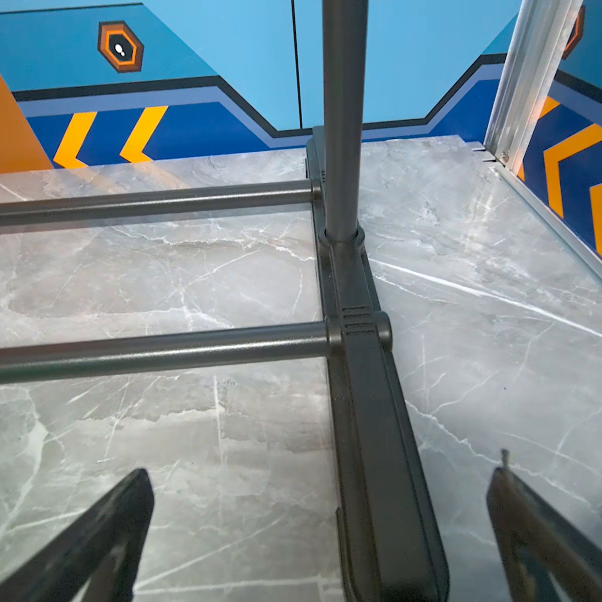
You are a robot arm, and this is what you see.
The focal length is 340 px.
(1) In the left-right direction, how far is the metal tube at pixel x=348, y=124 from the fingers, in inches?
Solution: Right 0.5 in
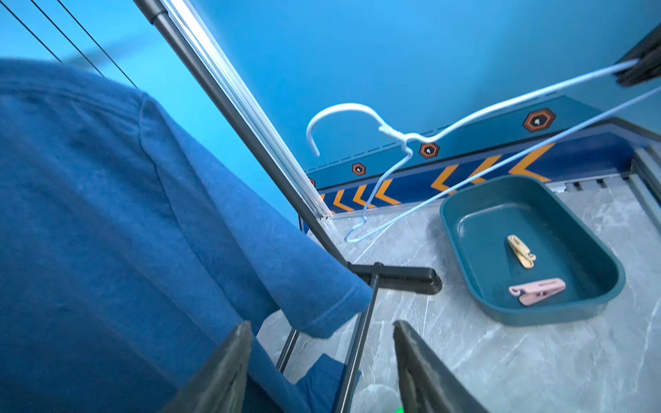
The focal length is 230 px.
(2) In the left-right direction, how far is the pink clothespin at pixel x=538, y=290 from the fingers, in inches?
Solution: Right 12.0 in
